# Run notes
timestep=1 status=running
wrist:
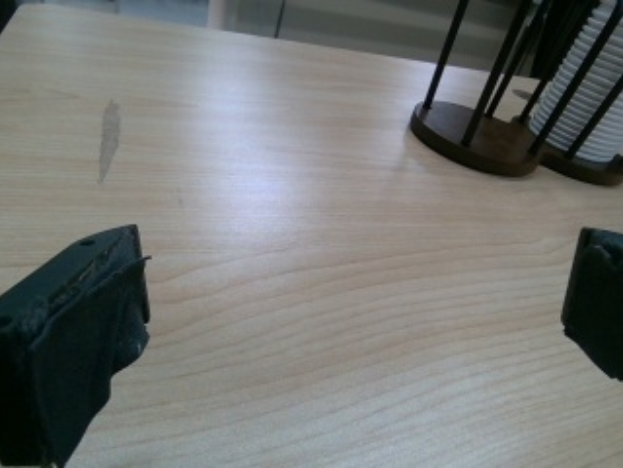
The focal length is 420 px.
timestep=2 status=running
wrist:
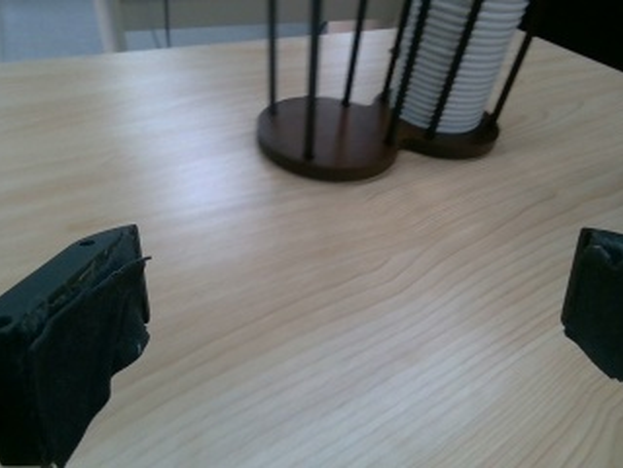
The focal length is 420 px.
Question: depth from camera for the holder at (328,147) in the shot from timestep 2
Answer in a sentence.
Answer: In camera coordinates, the holder at (328,147) in the shot from timestep 2 has a depth of 29.6 cm.

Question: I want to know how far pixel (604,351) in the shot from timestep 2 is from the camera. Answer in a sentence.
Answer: The range from the camera to pixel (604,351) in the shot from timestep 2 is 8.1 cm.

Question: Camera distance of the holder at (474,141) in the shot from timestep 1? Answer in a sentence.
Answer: The camera sees the holder at (474,141) in the shot from timestep 1 at a depth of 32.1 cm.

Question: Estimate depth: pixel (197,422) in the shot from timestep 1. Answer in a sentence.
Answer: Pixel (197,422) in the shot from timestep 1 sits 12.4 cm from the camera.

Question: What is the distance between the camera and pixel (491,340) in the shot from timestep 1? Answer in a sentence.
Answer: From the lens, pixel (491,340) in the shot from timestep 1 is about 17.8 cm away.

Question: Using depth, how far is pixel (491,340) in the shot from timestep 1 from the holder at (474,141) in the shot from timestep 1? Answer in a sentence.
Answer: Taking depth into account, pixel (491,340) in the shot from timestep 1 and the holder at (474,141) in the shot from timestep 1 are 19.0 cm apart.

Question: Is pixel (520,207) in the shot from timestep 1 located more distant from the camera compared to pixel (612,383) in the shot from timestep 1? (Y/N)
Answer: Y

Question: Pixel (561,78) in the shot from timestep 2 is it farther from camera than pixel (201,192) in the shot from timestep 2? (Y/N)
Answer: Y

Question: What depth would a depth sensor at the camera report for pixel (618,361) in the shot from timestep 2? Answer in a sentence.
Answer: Pixel (618,361) in the shot from timestep 2 lies at roughly 7.8 cm from the camera.

